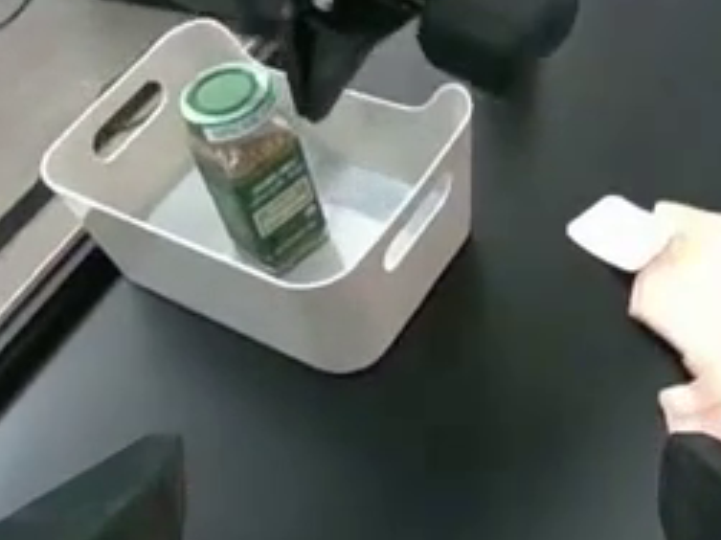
<question>In terms of width, is the green-lidded jar at (248, 145) larger than 7 centimeters?</question>
<answer>no</answer>
<question>vertically in the picture, does the green-lidded jar at (248, 145) go down or up to reach the white bin at (328, 311)?</question>
<answer>down</answer>
